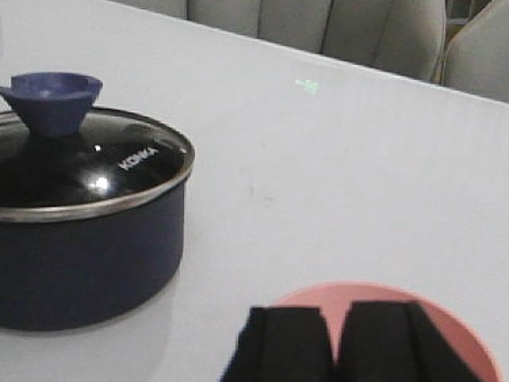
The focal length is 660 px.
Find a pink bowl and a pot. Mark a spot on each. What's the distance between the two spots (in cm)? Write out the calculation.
Pink bowl: pixel (333, 297), depth ≈ 39.5 cm
Pot: pixel (50, 198), depth ≈ 37.3 cm
Offset across the image ≈ 16.9 cm
Depth offset = 39.5 - 37.3 = 2.2 cm
Distance = √(offset across the image² + depth offset²) = √(16.9² + 2.2²) = 17.0 cm
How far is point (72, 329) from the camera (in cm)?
42.3
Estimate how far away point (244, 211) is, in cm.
56.5
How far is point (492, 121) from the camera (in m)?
0.810
